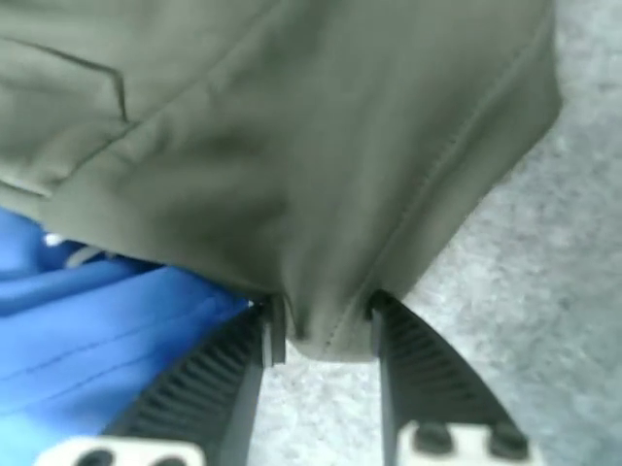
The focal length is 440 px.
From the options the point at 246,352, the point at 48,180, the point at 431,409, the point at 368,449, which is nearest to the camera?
the point at 431,409

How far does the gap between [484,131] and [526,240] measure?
0.107 feet

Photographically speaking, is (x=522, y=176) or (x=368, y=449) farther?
(x=368, y=449)

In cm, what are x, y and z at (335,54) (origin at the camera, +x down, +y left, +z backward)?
(-4.5, -0.7, -11.1)

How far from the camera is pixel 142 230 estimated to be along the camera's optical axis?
0.403 ft

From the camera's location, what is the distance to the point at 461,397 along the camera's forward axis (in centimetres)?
8.7

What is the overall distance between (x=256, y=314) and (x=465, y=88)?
7.8 cm

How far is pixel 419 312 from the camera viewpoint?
5.02 inches

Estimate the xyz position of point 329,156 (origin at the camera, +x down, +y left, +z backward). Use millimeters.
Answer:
(-21, -5, -117)

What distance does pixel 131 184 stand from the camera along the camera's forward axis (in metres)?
0.122

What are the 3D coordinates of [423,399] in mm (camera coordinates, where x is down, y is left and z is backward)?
(32, -22, -86)

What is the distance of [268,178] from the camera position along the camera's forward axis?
0.121 metres

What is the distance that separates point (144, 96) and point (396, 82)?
0.068m

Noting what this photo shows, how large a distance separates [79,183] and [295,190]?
61 mm

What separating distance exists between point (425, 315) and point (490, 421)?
49 mm

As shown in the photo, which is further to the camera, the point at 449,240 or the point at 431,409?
the point at 449,240

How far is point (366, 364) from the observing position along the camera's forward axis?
0.450ft

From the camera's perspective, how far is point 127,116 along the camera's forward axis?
0.124 metres

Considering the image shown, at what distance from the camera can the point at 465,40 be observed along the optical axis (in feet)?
0.337

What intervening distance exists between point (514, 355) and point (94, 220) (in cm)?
12.4

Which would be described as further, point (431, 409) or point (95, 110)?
point (95, 110)

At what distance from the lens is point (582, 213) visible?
0.370 ft

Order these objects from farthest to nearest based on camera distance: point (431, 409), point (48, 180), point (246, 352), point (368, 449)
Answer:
point (368, 449) → point (48, 180) → point (246, 352) → point (431, 409)
